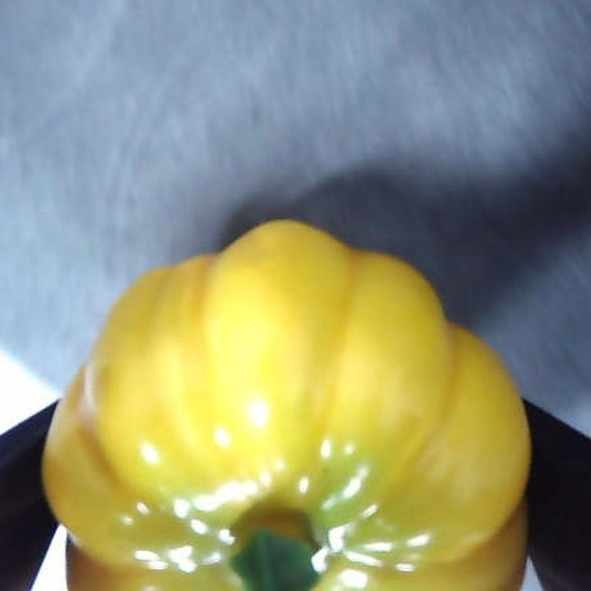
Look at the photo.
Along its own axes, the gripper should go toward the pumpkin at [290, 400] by 0.0 inches left and 1.0 inches up.
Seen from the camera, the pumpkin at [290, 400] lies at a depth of 3.2 inches.
